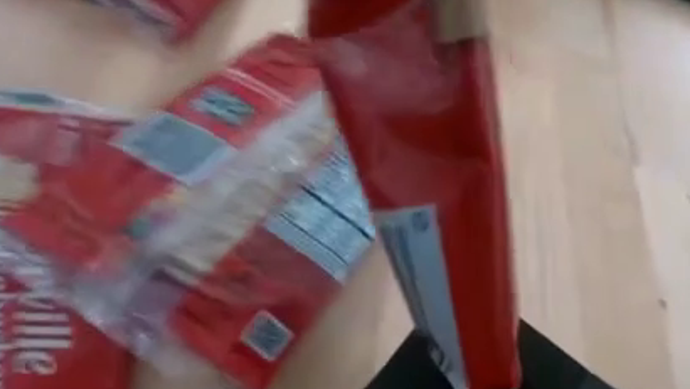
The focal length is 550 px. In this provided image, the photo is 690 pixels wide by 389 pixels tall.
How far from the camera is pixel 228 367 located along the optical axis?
6.91 inches

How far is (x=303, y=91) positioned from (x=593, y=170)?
164 mm

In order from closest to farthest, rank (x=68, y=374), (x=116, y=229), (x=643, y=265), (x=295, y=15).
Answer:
(x=68, y=374)
(x=116, y=229)
(x=643, y=265)
(x=295, y=15)

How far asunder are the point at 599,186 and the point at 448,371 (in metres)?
0.252

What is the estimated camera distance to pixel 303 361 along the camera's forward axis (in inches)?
7.79

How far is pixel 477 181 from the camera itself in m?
0.063

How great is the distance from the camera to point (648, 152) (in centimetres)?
31.2

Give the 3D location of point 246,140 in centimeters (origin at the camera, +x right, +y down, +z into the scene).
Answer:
(-4.0, -2.2, 23.1)

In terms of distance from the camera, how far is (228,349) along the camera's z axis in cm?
17.8

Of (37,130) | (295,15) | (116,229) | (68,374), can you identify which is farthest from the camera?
(295,15)

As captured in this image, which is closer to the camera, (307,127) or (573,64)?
(307,127)

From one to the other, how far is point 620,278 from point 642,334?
29mm

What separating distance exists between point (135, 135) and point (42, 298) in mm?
72

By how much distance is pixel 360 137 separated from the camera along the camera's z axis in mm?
63

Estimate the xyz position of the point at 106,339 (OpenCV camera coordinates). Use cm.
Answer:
(-7.6, 4.7, 18.0)

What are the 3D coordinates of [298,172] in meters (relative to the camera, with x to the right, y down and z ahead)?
(-0.018, -0.009, 0.227)

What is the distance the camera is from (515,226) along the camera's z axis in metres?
0.257

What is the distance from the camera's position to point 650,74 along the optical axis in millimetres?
360

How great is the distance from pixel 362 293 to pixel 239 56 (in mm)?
130

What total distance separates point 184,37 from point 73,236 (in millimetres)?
124

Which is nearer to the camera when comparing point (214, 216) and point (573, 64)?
point (214, 216)

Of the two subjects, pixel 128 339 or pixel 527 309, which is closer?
pixel 128 339

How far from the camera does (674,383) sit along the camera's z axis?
0.223 meters
